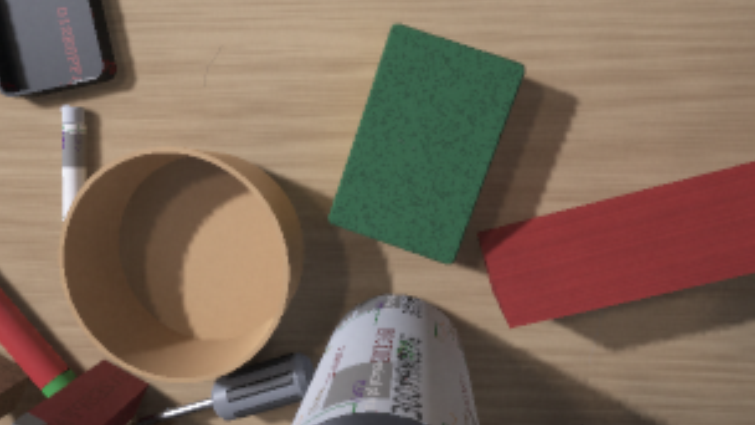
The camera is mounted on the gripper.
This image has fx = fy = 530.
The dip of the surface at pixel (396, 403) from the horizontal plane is 89 deg.
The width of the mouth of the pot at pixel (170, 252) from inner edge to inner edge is 3.9 in.
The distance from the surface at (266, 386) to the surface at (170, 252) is 3.3 in.
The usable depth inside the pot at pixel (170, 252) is 1.5 in.
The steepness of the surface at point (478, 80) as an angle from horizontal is 0 deg.
